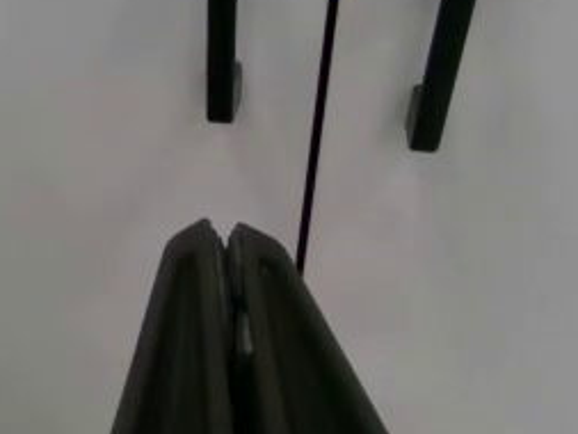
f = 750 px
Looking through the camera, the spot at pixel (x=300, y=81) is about 30.8 cm away.
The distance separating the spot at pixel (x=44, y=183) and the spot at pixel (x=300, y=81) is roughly 13.1 cm.
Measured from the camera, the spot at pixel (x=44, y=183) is 34.4 cm away.
